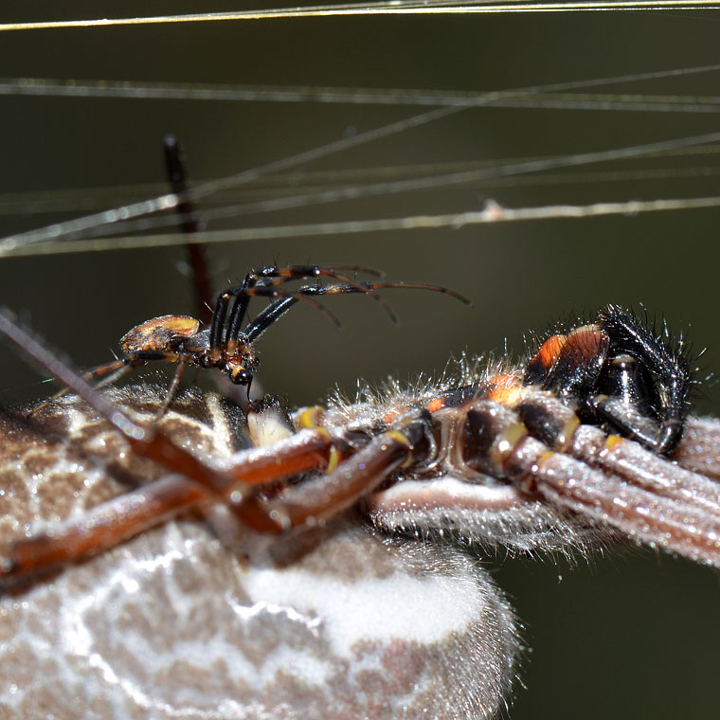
Physically, the spider seen at x=231, y=318 is about 0.015 meters in length.
